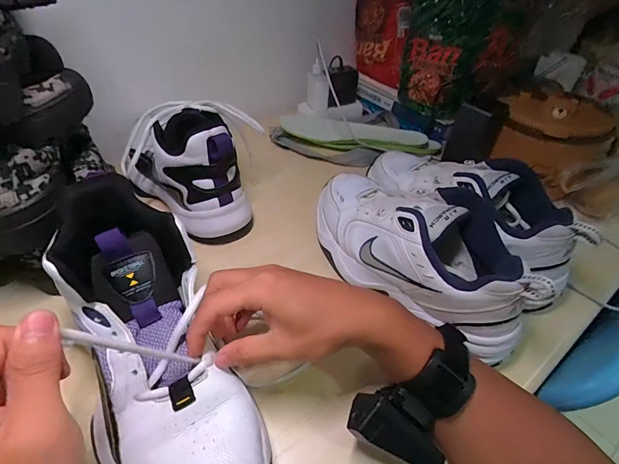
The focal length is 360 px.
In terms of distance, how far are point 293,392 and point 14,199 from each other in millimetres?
279

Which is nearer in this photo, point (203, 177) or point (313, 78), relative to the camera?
point (203, 177)

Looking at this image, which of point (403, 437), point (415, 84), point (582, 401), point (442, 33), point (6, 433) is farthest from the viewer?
point (415, 84)

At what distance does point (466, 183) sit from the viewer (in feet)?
1.257

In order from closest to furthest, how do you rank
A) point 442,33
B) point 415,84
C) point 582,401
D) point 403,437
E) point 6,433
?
1. point 6,433
2. point 403,437
3. point 582,401
4. point 442,33
5. point 415,84

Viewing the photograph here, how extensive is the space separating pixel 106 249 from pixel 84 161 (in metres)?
0.150

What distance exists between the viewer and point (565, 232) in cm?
33.4

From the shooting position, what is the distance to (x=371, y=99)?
0.724 m

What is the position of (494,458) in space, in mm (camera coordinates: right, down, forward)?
(126, 155, 243)

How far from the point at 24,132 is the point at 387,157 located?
40.3 cm

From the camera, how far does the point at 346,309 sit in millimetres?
248

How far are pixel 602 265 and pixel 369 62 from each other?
53.0 cm

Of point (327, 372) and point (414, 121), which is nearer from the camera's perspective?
point (327, 372)

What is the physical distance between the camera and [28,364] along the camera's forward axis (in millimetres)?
167

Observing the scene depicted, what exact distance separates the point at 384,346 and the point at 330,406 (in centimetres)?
10.1

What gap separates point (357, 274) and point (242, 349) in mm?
177

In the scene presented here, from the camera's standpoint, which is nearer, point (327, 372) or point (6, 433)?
point (6, 433)

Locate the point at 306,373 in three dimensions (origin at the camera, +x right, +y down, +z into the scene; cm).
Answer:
(-0.3, 13.1, 33.2)

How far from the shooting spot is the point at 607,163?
0.483 metres

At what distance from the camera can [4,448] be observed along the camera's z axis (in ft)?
0.485

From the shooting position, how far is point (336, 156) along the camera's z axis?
60.5 cm

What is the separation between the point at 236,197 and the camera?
0.443m

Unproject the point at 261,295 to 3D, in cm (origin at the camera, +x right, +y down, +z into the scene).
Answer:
(-3.4, 4.4, 24.8)
